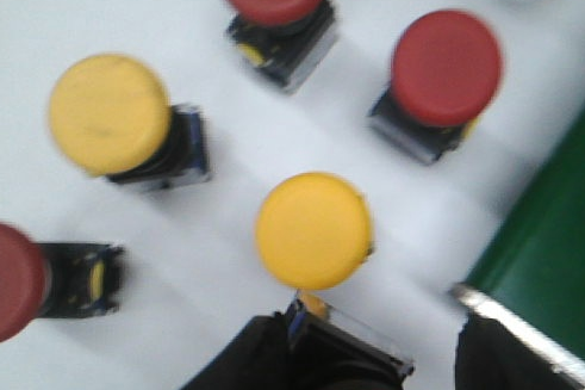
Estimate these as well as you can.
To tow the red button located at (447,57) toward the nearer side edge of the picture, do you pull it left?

no

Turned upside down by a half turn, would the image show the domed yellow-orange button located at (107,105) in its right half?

yes

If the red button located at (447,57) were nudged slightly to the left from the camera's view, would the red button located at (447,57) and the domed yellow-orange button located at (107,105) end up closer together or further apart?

closer together

